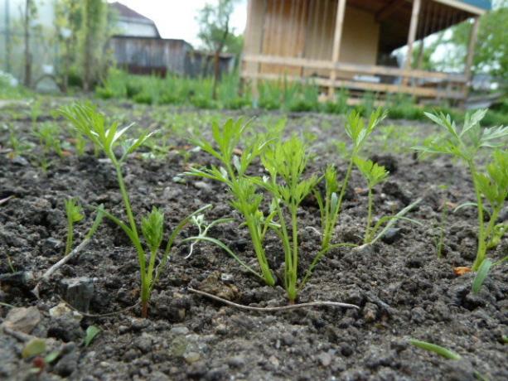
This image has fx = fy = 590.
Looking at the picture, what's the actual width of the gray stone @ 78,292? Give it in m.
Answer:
0.013 m
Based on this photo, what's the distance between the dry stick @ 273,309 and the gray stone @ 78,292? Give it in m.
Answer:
0.079 m
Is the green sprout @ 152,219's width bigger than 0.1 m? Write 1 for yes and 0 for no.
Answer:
0
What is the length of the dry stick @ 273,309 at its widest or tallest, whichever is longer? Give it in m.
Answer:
0.070 m
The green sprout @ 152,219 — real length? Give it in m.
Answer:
0.087 m
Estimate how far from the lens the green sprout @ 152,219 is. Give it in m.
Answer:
0.236 m
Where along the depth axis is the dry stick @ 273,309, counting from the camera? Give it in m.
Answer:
0.237 m
